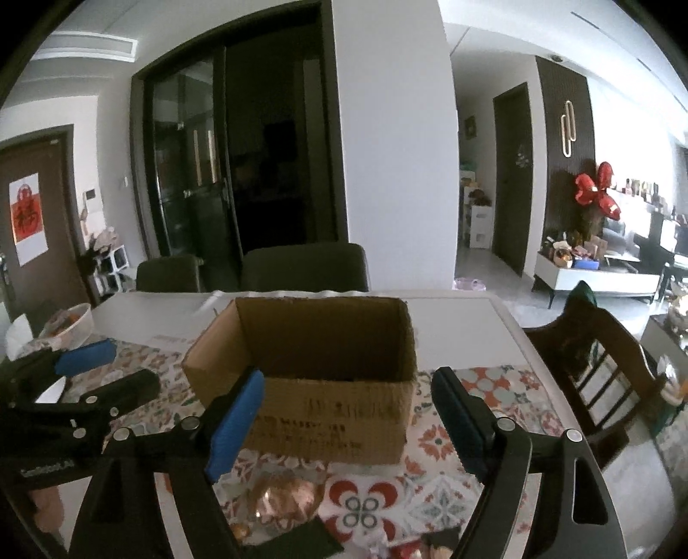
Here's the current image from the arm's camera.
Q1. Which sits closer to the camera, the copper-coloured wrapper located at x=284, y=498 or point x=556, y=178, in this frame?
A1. The nearer one is the copper-coloured wrapper located at x=284, y=498.

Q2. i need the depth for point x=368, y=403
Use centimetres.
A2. Estimated at 20.6 centimetres.

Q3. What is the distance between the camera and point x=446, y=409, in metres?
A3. Somewhere near 0.095 metres.

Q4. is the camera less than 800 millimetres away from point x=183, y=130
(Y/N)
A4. N

